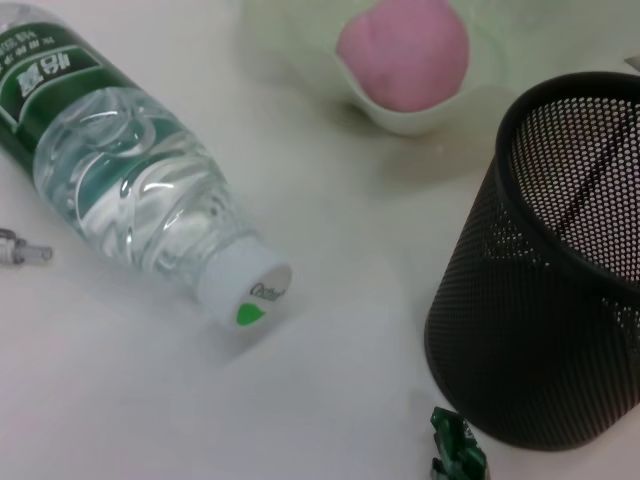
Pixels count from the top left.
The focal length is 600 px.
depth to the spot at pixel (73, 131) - 0.224 m.
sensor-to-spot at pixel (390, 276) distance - 0.258 m.
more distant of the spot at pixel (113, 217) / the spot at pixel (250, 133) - The spot at pixel (250, 133).
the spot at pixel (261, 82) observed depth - 0.328 m.
